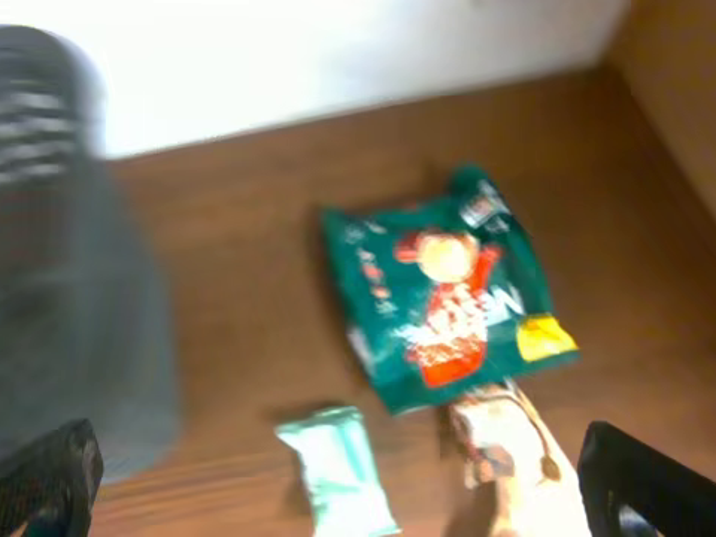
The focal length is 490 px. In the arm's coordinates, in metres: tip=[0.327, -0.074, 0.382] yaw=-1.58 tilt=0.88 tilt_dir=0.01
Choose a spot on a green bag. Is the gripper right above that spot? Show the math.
Green bag: at (442, 291)
Spot straight below the gripper: (346, 488)
Offset right in the image: about 0.087 m
Offset up in the image: about 0.168 m
Image right, in the arm's axes = (cos(yaw), sin(yaw)) = (cos(-1.58), sin(-1.58)) = (-0.009, -1.000)
Image up, in the arm's axes = (-sin(yaw), cos(yaw)) = (1.000, -0.009)
Move = offset right * image right + offset up * image up = 0.087 * (-0.009, -1.000) + 0.168 * (1.000, -0.009) = (0.167, -0.089) m
New position = tip + move = (0.327, -0.074) + (0.167, -0.089) = (0.494, -0.163) m
Length of the move = sqrt(0.167^2 + (-0.089)^2) = 0.189 m
Lined up (within 0.02 m)? 0.189 >= 0.02, so no
